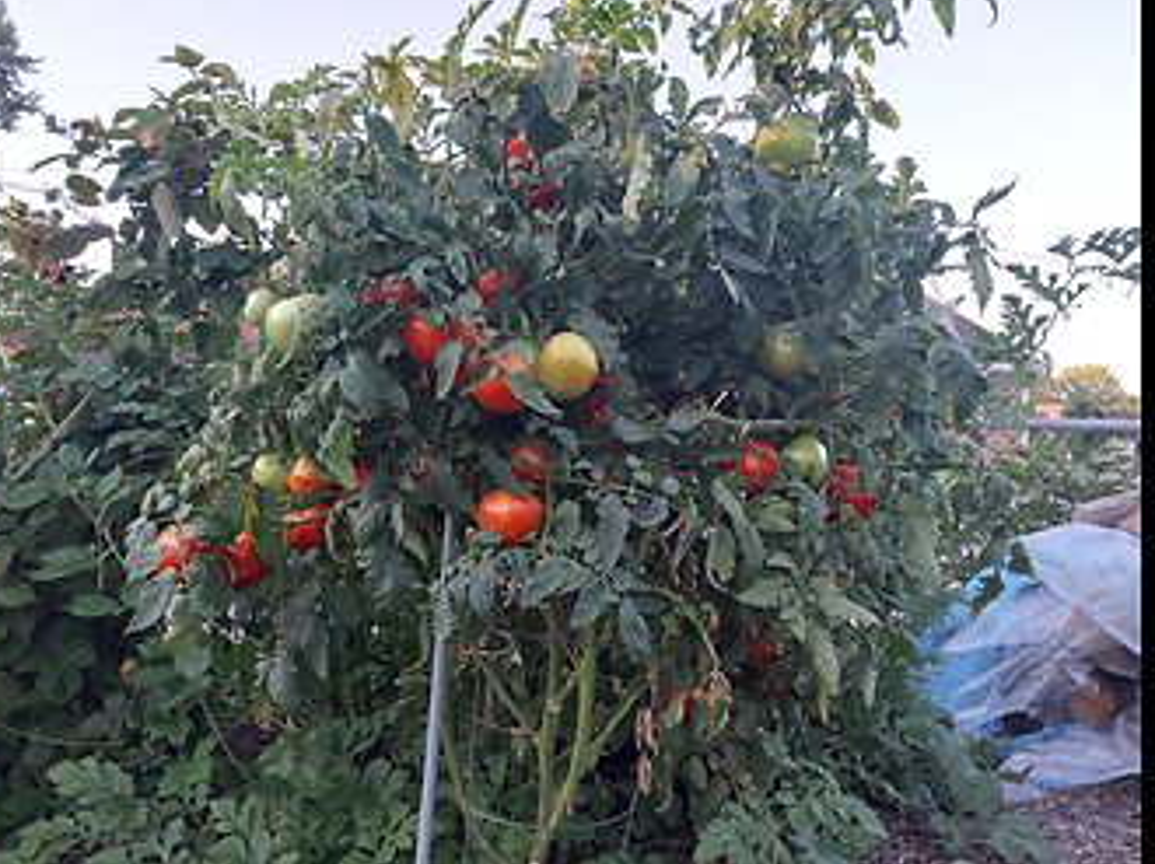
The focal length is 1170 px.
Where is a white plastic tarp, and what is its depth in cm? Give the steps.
Pixel: (1051, 655)
Edges: (1027, 781), (1079, 526)
Size in the image = √((1079 - 1027)² + (781 - 526)²) = 260 px
Physical size ≈ 62.1 cm
Depth = focal length · physical size / size in the image = 1170 · 62.1 / 260 = 279.4 cm
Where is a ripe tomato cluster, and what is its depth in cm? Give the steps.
Pixel: (225, 557)
Edges: (155, 540), (271, 571)
Size in the image = √((271 - 155)² + (571 - 540)²) = 120 px
Physical size ≈ 14.0 cm
Depth = focal length · physical size / size in the image = 1170 · 14.0 / 120 = 136.5 cm
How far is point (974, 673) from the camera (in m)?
2.856
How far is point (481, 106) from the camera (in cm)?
133.6
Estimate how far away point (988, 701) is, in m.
2.805
